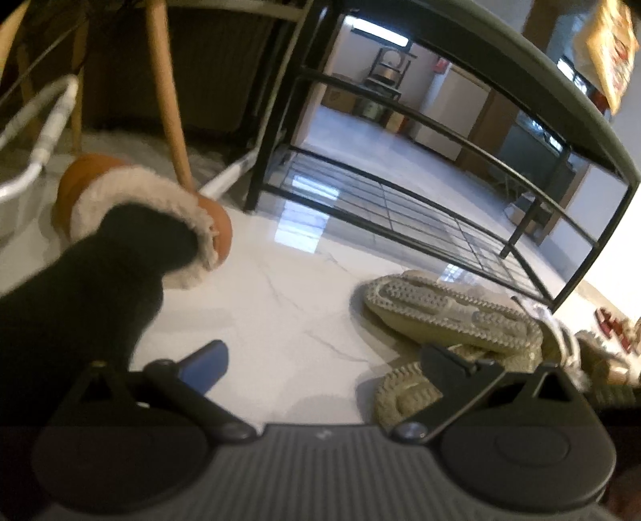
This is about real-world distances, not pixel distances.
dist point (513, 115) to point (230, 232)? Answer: That's roughly 306.5 centimetres.
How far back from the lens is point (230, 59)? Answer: About 46.3 centimetres.
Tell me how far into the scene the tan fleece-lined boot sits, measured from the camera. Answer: Depth: 25.0 centimetres.
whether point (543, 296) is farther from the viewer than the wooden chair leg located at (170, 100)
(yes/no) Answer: Yes
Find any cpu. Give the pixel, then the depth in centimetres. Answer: I can't spot any cpu.
